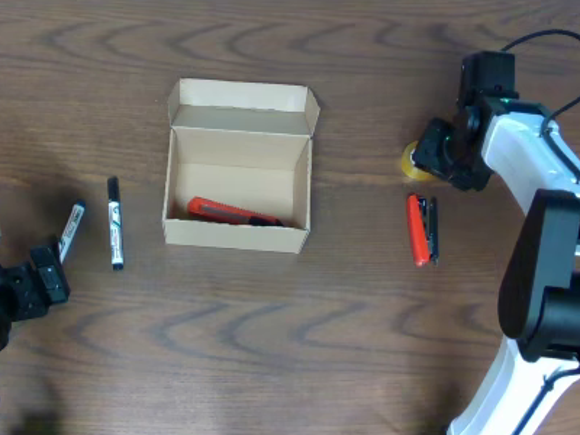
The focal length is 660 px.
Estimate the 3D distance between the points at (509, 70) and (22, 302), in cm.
60.0
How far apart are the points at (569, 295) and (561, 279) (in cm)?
1.6
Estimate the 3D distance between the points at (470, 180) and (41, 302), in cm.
57.3
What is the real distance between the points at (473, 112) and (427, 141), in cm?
17.0
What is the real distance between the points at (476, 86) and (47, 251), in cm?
52.8
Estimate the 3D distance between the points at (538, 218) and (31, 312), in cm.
47.4
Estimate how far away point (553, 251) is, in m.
0.517
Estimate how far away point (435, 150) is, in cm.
88.4
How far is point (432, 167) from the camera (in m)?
0.882
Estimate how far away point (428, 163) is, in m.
0.882
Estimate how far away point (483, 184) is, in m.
0.877
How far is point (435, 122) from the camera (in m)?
0.887
